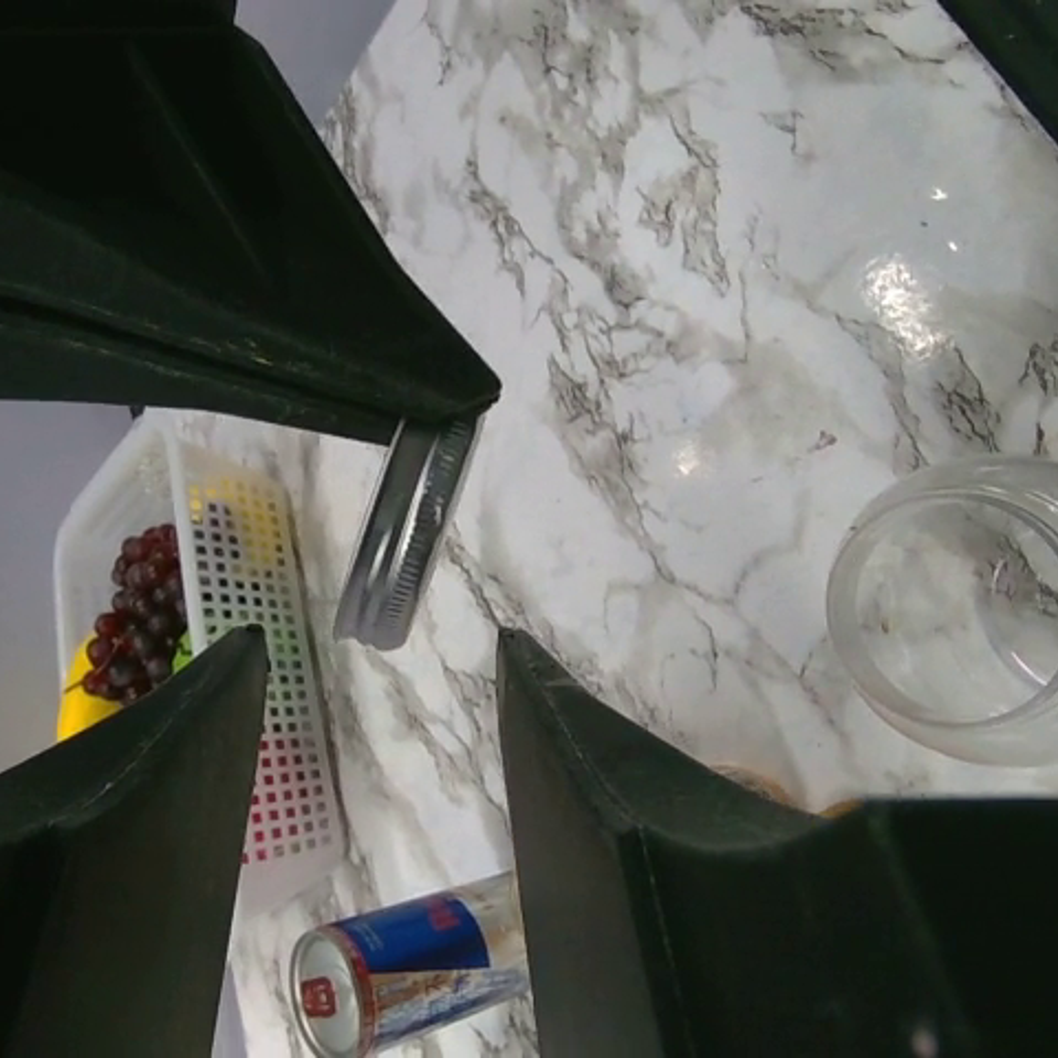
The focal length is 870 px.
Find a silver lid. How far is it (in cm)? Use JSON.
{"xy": [426, 461], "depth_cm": 13.8}
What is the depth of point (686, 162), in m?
0.384
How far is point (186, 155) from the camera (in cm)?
13.4
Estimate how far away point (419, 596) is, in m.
0.144
